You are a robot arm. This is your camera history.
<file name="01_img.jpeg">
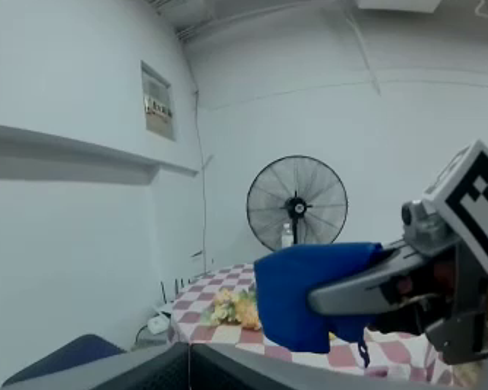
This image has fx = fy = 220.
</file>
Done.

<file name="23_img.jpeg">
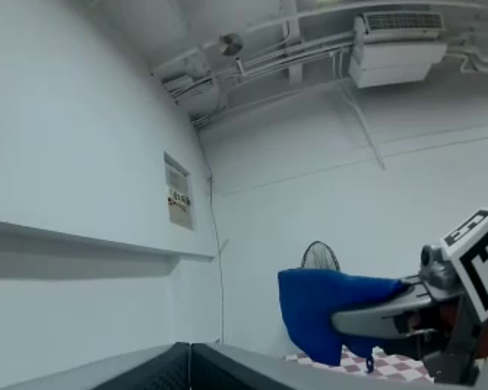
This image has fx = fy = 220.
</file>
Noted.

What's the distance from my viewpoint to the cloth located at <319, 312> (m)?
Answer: 0.21
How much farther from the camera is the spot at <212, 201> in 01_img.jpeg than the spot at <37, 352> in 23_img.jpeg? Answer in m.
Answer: 1.74
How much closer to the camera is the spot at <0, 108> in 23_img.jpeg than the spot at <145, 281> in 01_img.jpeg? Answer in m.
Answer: 0.90
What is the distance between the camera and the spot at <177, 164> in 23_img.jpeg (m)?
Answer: 1.75
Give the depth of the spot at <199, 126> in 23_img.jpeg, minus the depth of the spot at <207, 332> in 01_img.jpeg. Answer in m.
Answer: 1.98
